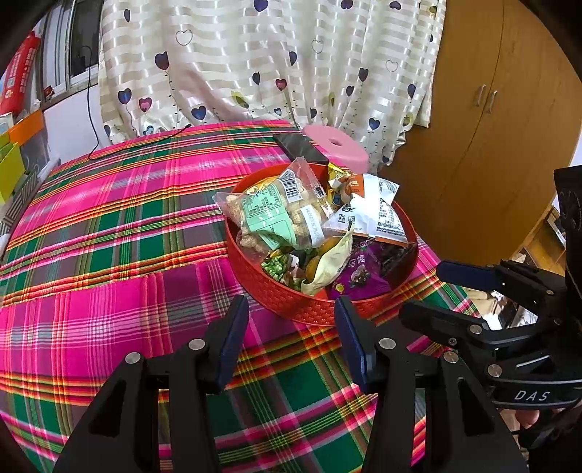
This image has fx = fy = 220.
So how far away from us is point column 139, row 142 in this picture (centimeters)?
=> 44.4
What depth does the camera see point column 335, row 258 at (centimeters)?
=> 16.0
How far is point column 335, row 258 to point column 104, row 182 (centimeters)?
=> 44.3
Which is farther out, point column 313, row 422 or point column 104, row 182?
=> point column 104, row 182
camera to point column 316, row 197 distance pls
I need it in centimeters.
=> 19.9
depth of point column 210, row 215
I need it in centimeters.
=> 28.5
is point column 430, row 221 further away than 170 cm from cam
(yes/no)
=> No
